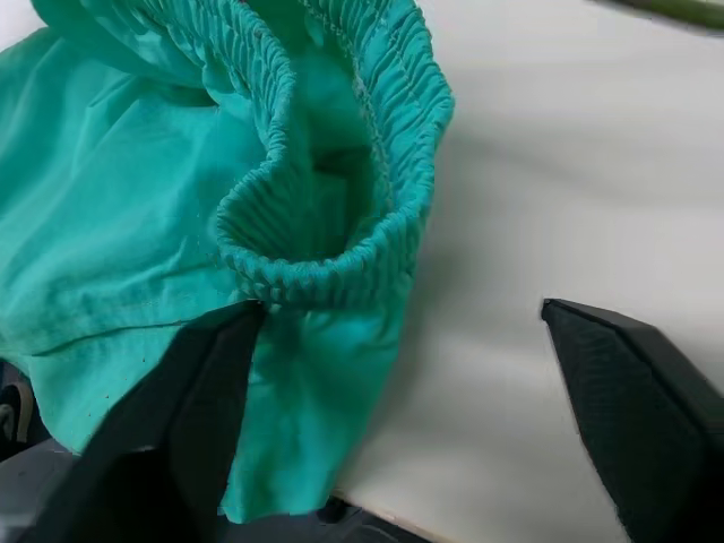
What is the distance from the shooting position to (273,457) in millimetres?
104

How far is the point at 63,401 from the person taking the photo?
0.433 feet

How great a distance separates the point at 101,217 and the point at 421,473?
12.6 centimetres

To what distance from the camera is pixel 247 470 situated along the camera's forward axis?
105 mm

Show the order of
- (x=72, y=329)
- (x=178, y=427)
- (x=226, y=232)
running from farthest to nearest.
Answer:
(x=72, y=329)
(x=226, y=232)
(x=178, y=427)

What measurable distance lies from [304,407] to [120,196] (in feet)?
0.322

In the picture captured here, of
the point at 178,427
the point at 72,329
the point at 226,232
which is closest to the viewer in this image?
the point at 178,427

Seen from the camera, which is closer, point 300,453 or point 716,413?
point 716,413

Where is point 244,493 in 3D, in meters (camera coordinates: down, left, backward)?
(0.053, 0.026, -0.104)

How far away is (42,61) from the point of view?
197 millimetres

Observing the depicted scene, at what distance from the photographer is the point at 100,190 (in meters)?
0.153

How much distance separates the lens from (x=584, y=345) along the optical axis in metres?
0.086

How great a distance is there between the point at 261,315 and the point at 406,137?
48mm

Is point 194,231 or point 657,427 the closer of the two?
point 657,427

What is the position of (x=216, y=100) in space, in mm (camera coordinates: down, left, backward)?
(-56, 46, -146)

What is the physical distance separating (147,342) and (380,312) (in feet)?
0.234

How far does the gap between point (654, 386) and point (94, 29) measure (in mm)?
188

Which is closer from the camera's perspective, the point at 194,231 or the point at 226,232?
the point at 226,232

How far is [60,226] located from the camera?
0.495 ft

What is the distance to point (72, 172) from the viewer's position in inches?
6.81

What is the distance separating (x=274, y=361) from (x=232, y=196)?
0.039 meters

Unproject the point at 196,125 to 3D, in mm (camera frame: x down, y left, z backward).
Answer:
(-50, 55, -153)

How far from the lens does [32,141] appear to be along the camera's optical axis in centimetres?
19.2
